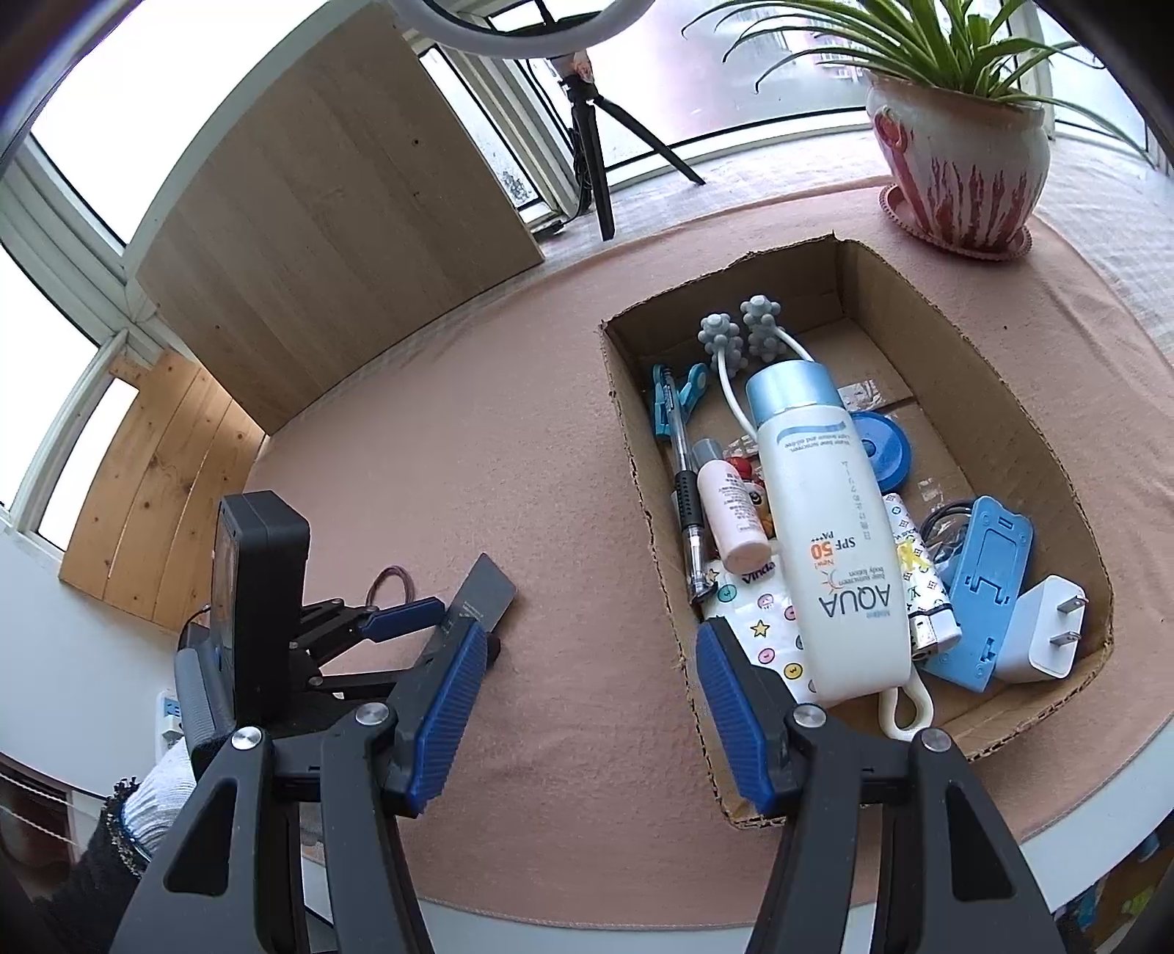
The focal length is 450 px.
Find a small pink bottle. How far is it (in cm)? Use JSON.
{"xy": [743, 548], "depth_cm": 16.0}
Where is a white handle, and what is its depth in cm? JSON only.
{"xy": [915, 687], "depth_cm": 13.0}
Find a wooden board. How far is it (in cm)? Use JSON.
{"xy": [348, 213], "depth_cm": 38.3}
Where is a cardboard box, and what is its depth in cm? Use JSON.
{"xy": [886, 346], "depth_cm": 20.9}
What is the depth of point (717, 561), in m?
0.182
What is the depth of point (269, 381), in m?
0.545
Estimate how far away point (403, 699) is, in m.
0.080
